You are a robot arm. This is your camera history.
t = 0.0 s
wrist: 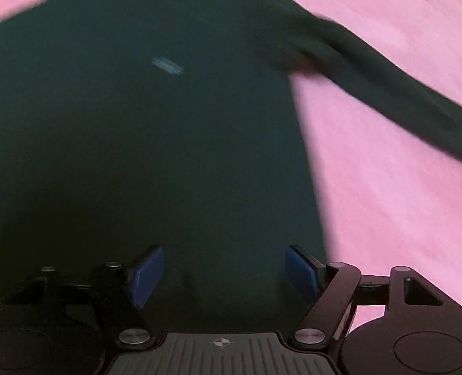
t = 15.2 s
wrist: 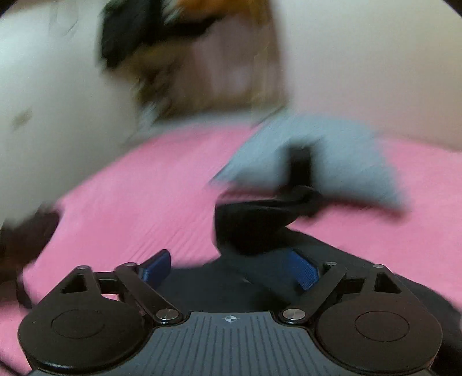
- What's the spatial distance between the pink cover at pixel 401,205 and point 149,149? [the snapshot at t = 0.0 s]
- 31.4 centimeters
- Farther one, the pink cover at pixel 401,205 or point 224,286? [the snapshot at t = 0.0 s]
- the pink cover at pixel 401,205
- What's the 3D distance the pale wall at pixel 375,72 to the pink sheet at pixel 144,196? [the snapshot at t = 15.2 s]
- 104.2 centimeters
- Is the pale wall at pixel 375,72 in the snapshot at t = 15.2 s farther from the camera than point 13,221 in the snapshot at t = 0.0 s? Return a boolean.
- true
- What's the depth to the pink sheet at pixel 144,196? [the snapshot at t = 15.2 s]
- 50.1 centimeters
